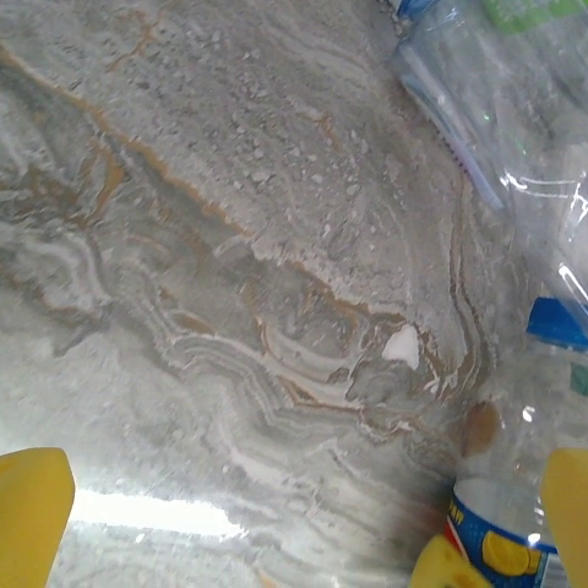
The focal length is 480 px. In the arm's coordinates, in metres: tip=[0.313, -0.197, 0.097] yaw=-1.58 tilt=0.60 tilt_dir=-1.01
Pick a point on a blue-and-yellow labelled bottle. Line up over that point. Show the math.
Blue-and-yellow labelled bottle: pixel (495, 539)
Spot straight below the gripper: (186, 368)
Error right in the picture ~ 0.112 m
Error up in the picture ~ -0.077 m
Picture right, in the arm's axes = (cos(yaw), sin(yaw)) = (cos(-1.58), sin(-1.58)) = (-0.009, -1.000)
Picture up, in the arm's axes = (-sin(yaw), cos(yaw)) = (1.000, -0.009)
Move = error right * picture right + error up * picture up = 0.112 * (-0.009, -1.000) + (-0.077) * (1.000, -0.009) = (-0.078, -0.111) m
New position = tip + move = (0.313, -0.197) + (-0.078, -0.111) = (0.235, -0.308) m
Length of the move = sqrt((-0.078)**2 + (-0.111)**2) = 0.136 m
Lined up before moving (within 0.02 m)? 0.136 >= 0.02, so no
